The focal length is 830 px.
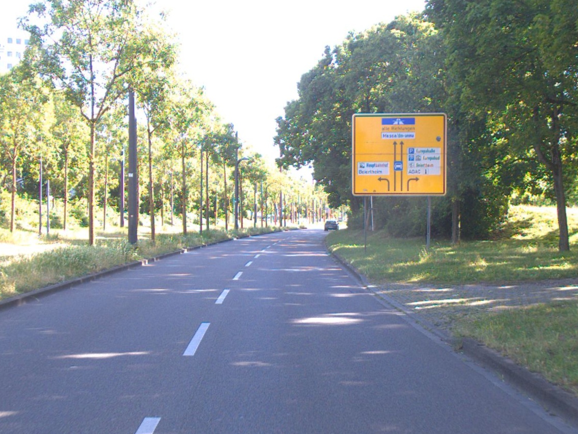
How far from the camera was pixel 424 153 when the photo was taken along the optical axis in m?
31.3

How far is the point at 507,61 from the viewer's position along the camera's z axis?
78.6 feet

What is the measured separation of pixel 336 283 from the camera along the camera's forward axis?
20403mm

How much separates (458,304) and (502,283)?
5142 mm

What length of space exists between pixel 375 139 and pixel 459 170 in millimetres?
4727

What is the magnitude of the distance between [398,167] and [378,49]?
20267 mm

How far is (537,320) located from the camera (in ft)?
37.8

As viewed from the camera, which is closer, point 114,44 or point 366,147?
point 114,44

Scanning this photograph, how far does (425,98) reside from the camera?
37.4 m

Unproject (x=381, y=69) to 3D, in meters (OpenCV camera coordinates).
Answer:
(5.95, -9.02, 53.23)

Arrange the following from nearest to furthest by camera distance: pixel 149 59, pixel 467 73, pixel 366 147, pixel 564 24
pixel 564 24 → pixel 467 73 → pixel 149 59 → pixel 366 147

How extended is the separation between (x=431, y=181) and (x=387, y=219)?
574 inches

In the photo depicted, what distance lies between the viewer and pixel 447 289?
59.1 feet

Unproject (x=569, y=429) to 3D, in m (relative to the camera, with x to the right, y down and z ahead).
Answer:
(2.12, 1.53, 6.30)

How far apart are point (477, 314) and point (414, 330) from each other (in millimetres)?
1606

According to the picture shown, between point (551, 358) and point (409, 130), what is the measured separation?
23429 mm

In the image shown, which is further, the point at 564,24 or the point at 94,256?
the point at 94,256

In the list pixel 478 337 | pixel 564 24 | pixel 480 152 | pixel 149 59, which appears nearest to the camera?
pixel 478 337

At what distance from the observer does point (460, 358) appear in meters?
9.39

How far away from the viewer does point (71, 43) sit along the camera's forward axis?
23.1 meters

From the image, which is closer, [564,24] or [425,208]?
[564,24]

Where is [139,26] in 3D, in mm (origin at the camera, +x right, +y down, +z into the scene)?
(-4231, -5127, 23455)

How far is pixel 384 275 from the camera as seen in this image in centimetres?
2170
